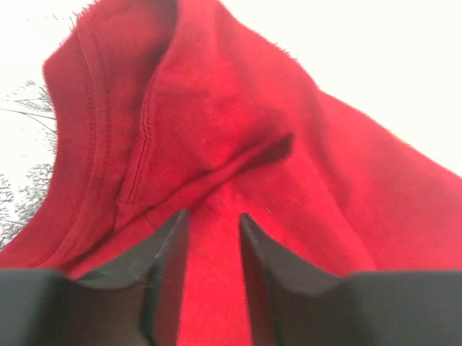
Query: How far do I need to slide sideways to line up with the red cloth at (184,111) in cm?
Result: Left: 1.2 centimetres.
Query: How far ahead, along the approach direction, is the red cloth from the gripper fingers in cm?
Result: 3.4 centimetres.
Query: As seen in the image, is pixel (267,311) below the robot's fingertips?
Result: Yes.
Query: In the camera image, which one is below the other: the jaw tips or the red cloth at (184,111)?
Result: The jaw tips.
